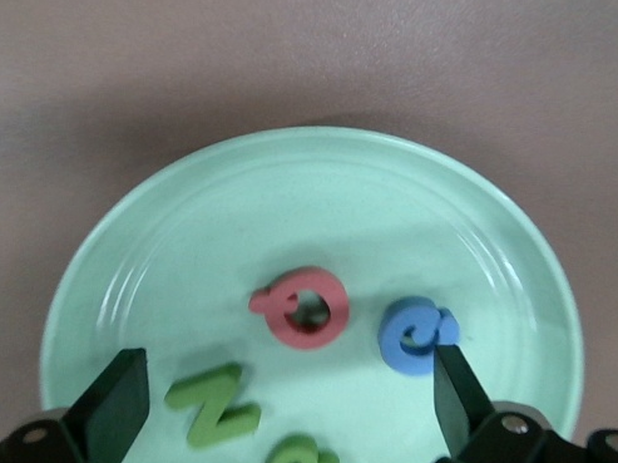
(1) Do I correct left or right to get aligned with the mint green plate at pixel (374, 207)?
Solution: Right.
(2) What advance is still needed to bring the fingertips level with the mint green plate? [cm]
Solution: 2.5 cm.
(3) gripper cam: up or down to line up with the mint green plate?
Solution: Up.
